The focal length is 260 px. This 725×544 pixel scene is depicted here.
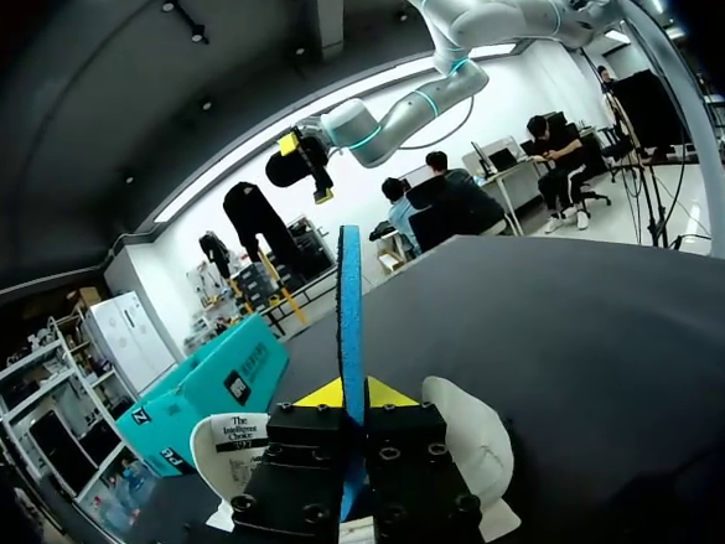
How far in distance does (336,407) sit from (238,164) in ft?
11.760

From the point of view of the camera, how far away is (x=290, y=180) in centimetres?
44.7

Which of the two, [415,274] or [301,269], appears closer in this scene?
[415,274]

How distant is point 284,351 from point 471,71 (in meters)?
0.942

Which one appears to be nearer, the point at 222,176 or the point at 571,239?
the point at 571,239

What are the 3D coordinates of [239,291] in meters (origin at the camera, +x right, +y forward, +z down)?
(-1.346, 2.652, 0.212)

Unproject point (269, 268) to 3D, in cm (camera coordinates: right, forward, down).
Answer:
(-91.9, 248.3, -4.0)

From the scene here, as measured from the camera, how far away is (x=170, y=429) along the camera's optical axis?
0.279 meters

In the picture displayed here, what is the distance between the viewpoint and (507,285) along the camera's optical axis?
1.308 ft

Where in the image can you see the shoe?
[470, 440]

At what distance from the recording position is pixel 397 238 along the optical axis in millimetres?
2569

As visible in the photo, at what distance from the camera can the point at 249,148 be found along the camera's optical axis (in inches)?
107.40

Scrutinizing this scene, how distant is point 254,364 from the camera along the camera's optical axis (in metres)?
0.502

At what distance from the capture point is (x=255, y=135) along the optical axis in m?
2.598

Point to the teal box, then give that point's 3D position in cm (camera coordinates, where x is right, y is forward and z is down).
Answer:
(217, 378), at (-24.6, 36.9, 18.0)

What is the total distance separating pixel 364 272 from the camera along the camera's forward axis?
3.289m

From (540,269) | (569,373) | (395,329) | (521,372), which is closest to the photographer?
(569,373)

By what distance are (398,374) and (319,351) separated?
1.015ft

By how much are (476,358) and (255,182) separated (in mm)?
3389

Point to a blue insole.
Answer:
[350,310]
